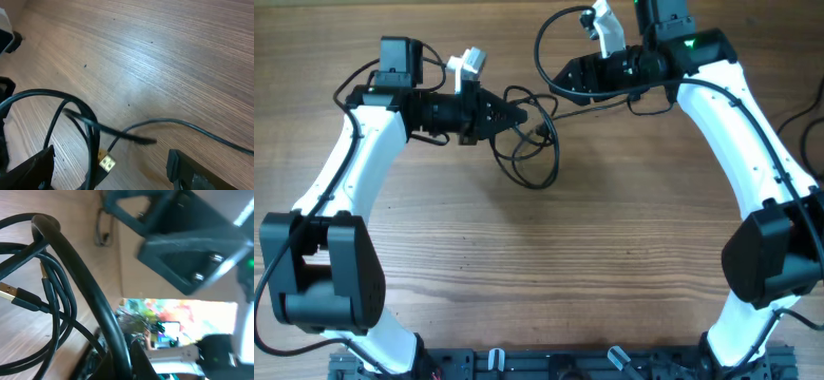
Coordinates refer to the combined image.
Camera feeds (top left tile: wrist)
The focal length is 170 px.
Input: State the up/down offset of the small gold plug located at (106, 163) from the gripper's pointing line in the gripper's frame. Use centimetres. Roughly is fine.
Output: down by 7
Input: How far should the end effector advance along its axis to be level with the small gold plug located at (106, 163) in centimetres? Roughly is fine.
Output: 6
